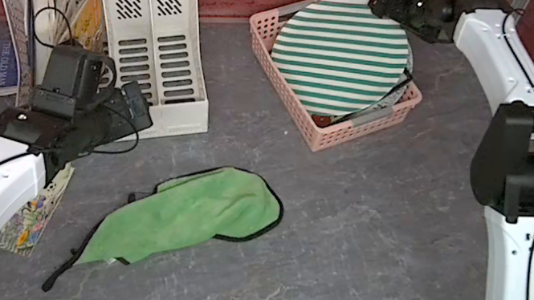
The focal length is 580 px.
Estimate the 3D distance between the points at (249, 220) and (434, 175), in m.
0.337
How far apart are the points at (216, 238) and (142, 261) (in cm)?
12.0
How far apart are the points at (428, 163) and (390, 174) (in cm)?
7.4
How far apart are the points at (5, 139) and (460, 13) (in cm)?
59.1
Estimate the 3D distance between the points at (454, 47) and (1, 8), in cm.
70.1
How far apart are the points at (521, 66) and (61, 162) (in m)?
0.534
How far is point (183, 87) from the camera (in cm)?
111.8
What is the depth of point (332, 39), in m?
1.127
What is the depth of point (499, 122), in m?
0.636
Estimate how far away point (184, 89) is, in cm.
111.6
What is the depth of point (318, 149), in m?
1.026
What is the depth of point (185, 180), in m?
0.982
